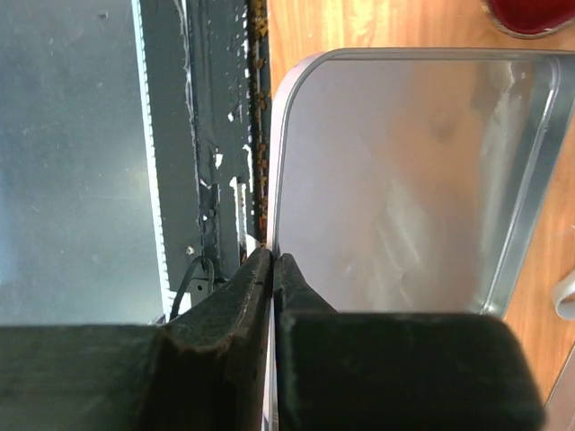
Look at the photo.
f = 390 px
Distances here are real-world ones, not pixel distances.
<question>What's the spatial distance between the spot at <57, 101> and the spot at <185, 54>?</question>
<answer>Around 198 millimetres.</answer>
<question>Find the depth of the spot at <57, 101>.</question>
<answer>Around 454 millimetres.</answer>
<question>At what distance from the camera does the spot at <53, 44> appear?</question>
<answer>Around 436 millimetres.</answer>
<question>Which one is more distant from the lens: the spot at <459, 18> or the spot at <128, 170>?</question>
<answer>The spot at <128, 170>.</answer>
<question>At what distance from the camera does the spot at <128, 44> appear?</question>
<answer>Around 392 millimetres.</answer>
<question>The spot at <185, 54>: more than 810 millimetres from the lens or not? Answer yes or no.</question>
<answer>No.</answer>
